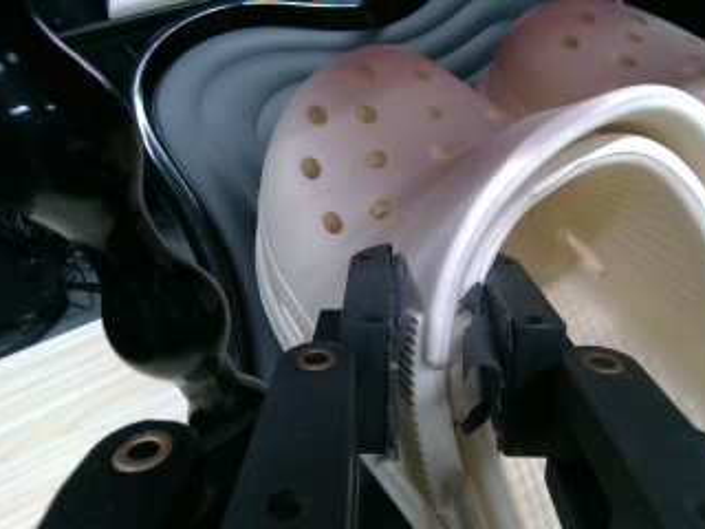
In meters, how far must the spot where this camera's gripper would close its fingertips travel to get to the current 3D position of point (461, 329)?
0.03

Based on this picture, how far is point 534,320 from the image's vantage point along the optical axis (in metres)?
0.07

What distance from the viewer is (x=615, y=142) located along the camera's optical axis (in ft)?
0.28

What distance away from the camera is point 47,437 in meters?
0.36

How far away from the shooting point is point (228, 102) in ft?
0.81

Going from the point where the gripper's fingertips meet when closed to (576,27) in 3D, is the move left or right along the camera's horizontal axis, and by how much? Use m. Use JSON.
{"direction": "right", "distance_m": 0.068}

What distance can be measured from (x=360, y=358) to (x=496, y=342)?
0.02 metres

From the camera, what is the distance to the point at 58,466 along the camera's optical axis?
13.30 inches

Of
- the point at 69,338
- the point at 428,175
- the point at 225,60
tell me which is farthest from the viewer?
the point at 69,338

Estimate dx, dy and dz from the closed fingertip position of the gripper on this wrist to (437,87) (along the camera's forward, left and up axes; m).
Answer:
(0.052, -0.010, 0.069)

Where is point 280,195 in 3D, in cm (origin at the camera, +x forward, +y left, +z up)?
(14.9, 2.2, 2.1)

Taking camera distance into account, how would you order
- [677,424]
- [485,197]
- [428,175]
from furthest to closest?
[428,175]
[485,197]
[677,424]

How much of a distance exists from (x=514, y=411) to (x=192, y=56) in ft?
0.80

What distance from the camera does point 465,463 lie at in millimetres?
85

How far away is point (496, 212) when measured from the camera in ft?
0.27

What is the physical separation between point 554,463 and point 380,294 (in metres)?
0.04

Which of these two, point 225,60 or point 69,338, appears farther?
point 69,338

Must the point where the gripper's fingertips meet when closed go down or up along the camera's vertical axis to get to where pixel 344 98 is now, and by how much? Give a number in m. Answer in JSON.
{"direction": "up", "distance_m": 0.064}

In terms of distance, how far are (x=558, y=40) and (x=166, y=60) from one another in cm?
18.7

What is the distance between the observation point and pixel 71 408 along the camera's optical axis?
375 millimetres

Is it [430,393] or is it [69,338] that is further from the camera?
[69,338]

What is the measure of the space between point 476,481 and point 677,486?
4.4 centimetres

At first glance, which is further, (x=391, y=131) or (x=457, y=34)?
(x=457, y=34)

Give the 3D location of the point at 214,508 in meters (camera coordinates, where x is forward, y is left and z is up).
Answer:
(0.063, 0.018, -0.031)

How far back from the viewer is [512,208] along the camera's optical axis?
8.3 centimetres

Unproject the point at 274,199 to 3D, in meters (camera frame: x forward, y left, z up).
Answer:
(0.151, 0.024, 0.020)

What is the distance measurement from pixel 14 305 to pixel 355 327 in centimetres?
162.7
